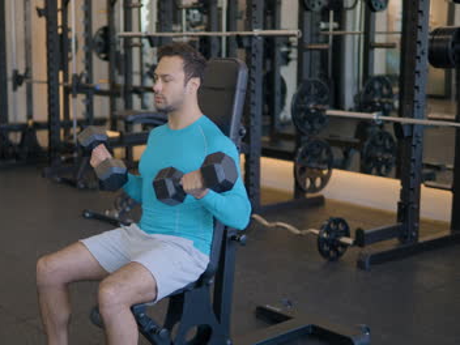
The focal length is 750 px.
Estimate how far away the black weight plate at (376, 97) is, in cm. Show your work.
Endpoints: (382, 75), (382, 114)
Real size ~ 27.6 cm
Size in the image = 114 - 75 = 39 px
Distance from the camera = focal length * real size / size in the image = 750 * 27.6 / 39 = 530.8 cm
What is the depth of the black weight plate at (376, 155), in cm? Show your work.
Endpoints: (379, 129), (379, 175)
Real size ~ 28.6 cm
Size in the image = 175 - 129 = 46 px
Distance from the camera = focal length * real size / size in the image = 750 * 28.6 / 46 = 466.3 cm
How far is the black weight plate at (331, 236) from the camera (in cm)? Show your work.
Endpoints: (333, 217), (333, 261)
Real size ~ 20.0 cm
Size in the image = 261 - 217 = 44 px
Distance from the camera = focal length * real size / size in the image = 750 * 20.0 / 44 = 340.9 cm
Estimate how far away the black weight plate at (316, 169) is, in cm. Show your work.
Endpoints: (313, 138), (313, 193)
Real size ~ 32.7 cm
Size in the image = 193 - 138 = 55 px
Distance from the camera = focal length * real size / size in the image = 750 * 32.7 / 55 = 445.9 cm
